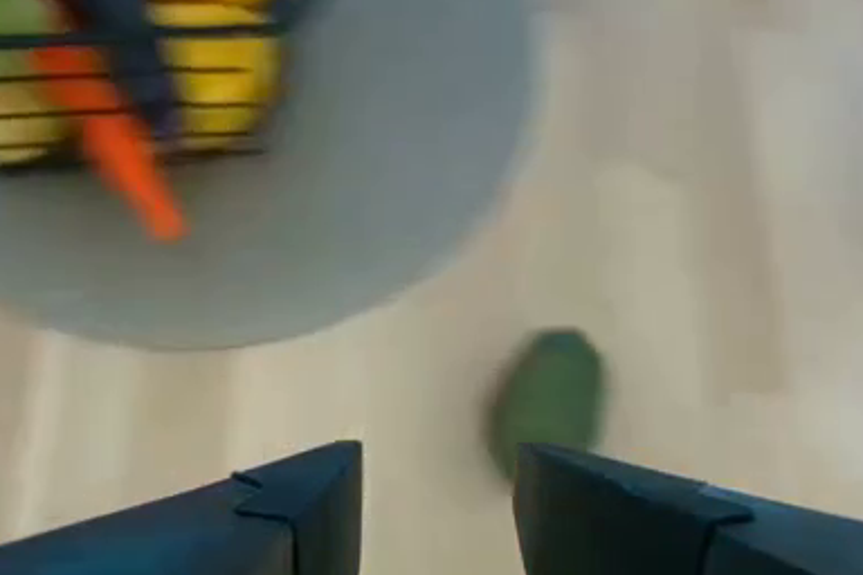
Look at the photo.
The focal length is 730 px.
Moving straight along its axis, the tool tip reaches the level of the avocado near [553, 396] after two hundred two millimetres.
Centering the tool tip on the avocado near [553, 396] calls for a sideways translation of sixty-eight millimetres right.
